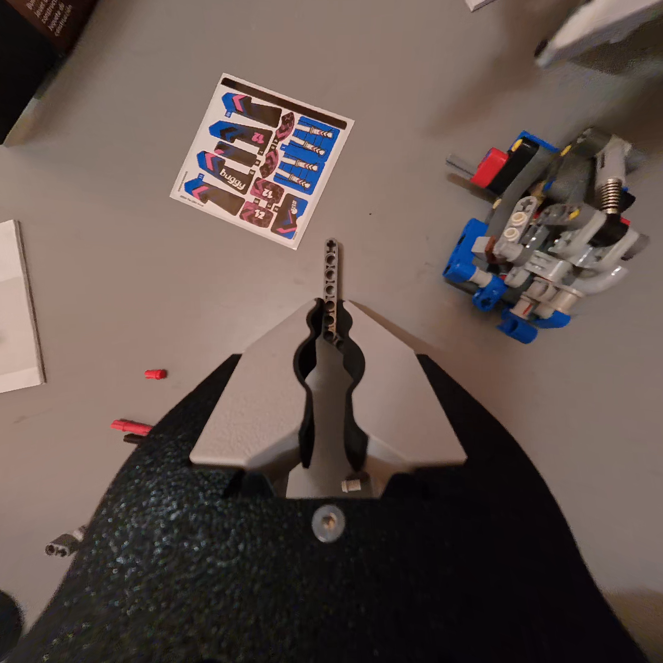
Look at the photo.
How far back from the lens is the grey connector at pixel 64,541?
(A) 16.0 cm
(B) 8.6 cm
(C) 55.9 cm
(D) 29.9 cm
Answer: A
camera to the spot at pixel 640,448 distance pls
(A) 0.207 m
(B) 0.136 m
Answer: B
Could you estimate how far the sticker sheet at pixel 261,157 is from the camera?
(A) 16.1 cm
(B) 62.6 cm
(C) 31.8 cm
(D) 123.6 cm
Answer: A
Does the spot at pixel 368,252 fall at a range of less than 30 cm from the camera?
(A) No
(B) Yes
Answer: B
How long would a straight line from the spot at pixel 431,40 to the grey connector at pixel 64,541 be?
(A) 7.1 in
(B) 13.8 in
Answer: B
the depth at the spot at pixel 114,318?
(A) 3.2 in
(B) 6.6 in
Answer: B
